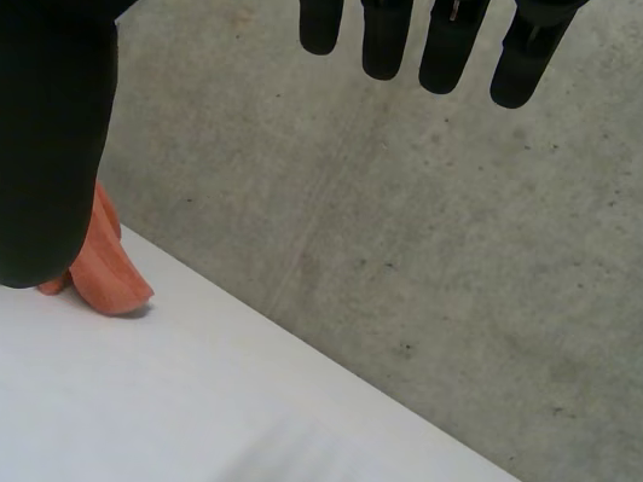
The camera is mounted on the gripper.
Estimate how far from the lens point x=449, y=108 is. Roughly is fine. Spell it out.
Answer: Sixty-five centimetres
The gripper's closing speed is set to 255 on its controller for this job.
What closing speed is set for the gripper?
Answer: 255
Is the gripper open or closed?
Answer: Open
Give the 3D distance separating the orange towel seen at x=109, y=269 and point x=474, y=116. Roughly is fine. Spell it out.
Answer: Fifty centimetres
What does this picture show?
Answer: Black gripper fingers reach over a white surface with a soft, folded orange item on it, beside a mottled grey floor.
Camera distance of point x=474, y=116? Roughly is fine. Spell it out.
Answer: Sixty-four centimetres
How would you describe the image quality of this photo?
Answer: It is slightly soft and grainy, but bright enough to make out the main shapes.
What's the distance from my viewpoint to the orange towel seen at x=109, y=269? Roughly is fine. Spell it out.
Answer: Fifty-three centimetres
